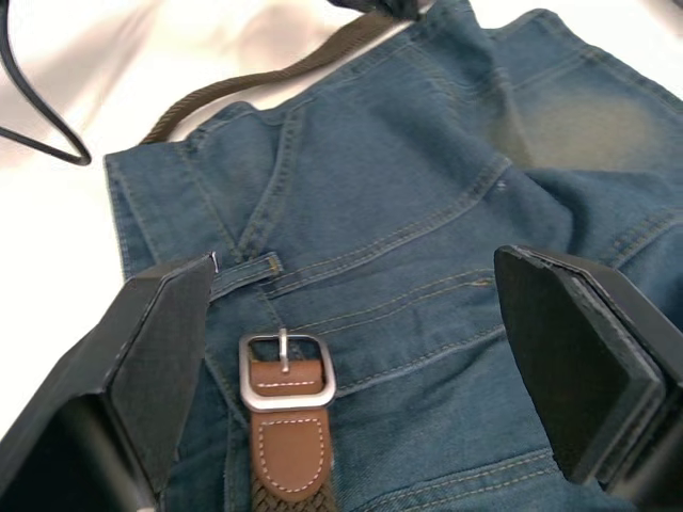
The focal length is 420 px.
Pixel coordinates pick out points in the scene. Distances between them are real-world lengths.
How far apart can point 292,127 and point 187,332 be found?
0.19 meters

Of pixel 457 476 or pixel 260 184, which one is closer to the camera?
pixel 457 476

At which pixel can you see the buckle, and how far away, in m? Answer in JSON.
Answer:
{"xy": [285, 370], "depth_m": 0.159}

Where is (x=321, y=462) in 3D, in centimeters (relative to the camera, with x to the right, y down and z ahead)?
(-0.7, 7.3, 14.4)

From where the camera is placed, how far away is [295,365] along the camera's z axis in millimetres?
163

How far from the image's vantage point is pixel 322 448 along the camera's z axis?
0.480 feet

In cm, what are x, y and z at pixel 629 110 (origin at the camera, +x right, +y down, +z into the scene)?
(19.2, -9.5, 27.6)

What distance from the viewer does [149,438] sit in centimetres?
6.7

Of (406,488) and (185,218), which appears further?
(185,218)

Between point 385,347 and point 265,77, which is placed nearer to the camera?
point 385,347

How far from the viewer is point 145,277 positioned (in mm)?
78

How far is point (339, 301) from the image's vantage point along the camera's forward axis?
202 mm

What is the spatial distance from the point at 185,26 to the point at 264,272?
8.77 inches

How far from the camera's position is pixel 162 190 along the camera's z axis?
0.23 m

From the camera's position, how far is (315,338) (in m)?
0.18

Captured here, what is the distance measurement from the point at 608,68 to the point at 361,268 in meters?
0.24

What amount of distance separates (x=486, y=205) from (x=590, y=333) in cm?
17.2

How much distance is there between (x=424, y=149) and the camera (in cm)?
24.7
